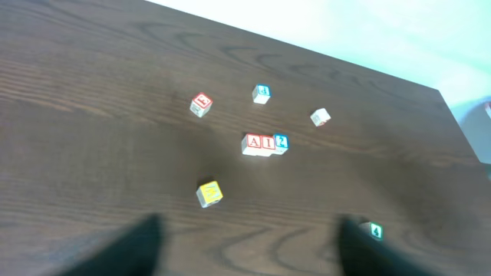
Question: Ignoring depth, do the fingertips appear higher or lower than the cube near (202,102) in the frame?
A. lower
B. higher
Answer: A

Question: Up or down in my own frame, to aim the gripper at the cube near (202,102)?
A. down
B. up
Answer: A

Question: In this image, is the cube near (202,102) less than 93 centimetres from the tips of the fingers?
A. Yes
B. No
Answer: A

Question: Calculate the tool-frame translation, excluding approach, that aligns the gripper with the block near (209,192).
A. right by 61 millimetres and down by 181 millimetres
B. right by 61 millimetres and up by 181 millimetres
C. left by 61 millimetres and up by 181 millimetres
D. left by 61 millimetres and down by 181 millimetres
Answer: D

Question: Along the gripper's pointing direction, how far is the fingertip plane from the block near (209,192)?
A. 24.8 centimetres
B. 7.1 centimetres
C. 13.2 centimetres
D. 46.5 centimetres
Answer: A

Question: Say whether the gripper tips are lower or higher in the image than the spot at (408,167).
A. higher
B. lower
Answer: B

